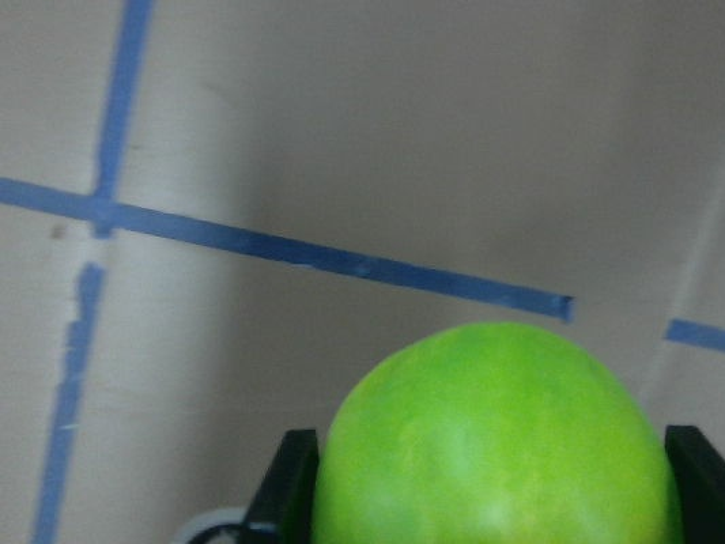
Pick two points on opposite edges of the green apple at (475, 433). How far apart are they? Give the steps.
Real span ~ 7.4 cm
Edge pixels: (329, 433), (654, 433)
Span in the image = 654 - 329 = 325 px
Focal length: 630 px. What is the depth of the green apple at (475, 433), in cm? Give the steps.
Distance from the camera = focal length * real span / span in the image = 630 * 7.4 / 325 = 14.3 cm
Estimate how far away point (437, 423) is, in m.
0.144
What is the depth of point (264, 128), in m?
0.242
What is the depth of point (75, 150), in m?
0.239
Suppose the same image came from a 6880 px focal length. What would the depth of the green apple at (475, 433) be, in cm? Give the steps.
Distance from the camera = focal length * real span / span in the image = 6880 * 7.4 / 325 = 156.7 cm
